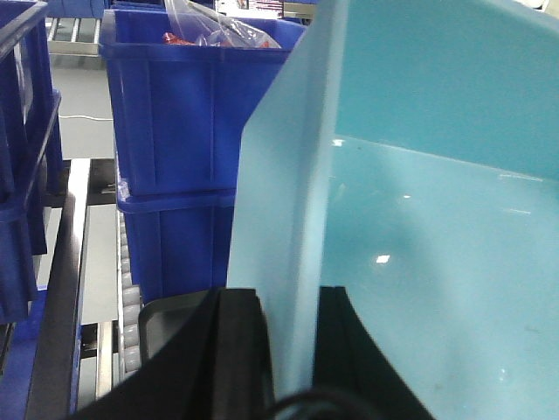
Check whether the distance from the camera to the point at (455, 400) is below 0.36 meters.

yep

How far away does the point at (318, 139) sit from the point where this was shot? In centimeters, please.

12.9 centimeters from the camera.

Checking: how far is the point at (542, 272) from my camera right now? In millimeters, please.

Roughly 239 millimeters.

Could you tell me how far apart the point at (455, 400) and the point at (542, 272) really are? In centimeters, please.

It's about 9.1 centimeters.

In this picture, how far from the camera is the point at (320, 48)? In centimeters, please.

Its depth is about 15.1 centimeters.

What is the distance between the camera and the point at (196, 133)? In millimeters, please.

Roughly 507 millimeters.

